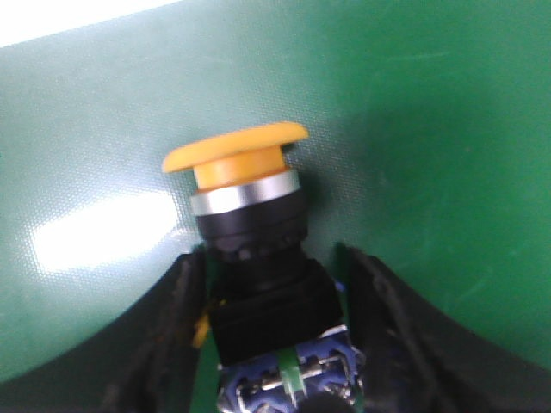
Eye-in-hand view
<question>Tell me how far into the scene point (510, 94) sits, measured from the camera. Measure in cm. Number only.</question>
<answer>13.3</answer>
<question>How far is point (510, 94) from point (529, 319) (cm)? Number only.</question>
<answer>7.1</answer>
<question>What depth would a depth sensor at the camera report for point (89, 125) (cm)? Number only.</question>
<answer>13.0</answer>
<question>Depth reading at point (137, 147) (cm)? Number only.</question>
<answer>13.1</answer>
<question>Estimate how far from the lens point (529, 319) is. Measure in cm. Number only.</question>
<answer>13.3</answer>
